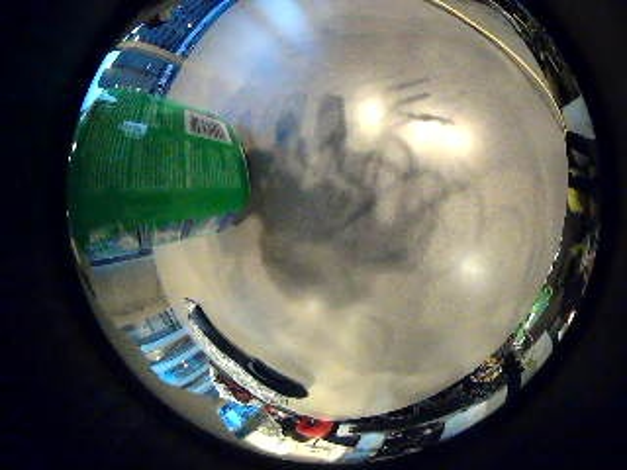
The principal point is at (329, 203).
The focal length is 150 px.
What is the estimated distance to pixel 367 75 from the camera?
0.085 m

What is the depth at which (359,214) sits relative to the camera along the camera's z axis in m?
0.087

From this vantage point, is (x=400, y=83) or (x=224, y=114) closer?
(x=400, y=83)

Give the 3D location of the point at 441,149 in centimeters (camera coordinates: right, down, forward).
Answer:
(6.5, -2.8, 7.3)

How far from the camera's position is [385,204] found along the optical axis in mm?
83

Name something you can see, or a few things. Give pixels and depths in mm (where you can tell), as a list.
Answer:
- dark strip [245,363]
- pale tabletop [432,235]: 75 mm
- white label [206,126]

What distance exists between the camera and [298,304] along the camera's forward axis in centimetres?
10.1

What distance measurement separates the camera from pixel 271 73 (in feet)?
0.360

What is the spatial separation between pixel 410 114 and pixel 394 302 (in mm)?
122

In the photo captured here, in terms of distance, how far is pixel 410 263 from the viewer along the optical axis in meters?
0.078

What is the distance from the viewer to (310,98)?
0.318 feet

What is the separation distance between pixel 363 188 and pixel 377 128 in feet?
0.127

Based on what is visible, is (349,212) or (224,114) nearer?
(349,212)

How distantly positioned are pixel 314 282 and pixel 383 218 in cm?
6.7

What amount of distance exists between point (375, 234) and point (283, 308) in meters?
0.105

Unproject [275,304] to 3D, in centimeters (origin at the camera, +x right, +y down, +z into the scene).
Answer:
(-5.2, 9.7, 10.8)

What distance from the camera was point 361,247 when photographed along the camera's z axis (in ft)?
0.285

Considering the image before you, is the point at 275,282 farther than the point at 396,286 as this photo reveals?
Yes
